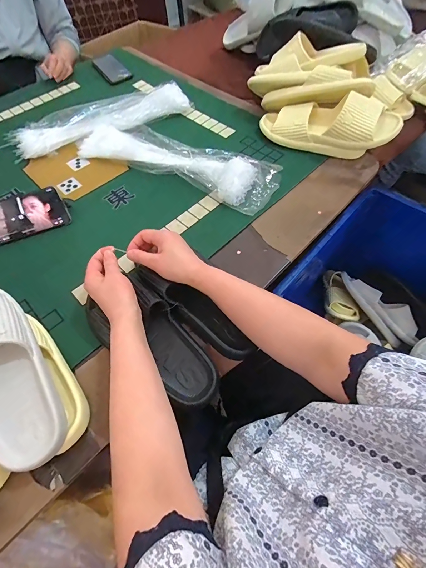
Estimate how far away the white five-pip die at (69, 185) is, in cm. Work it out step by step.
Opposite edges: (60, 191), (77, 181)
True size across the view ≈ 4.8 cm
Size in the image = √((77 - 60)² + (191 - 181)²) = 20 px
Focal length ≈ 280 px
Depth = focal length × true size / size in the image = 280 × 4.8 / 20 = 67.2 cm
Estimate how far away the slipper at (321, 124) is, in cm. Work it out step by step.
Opposite edges: (273, 142), (397, 114)
True size across the view ≈ 28.1 cm
Size in the image = √((397 - 273)² + (142 - 114)²) = 127 px
Depth = focal length × true size / size in the image = 280 × 28.1 / 127 = 62.0 cm
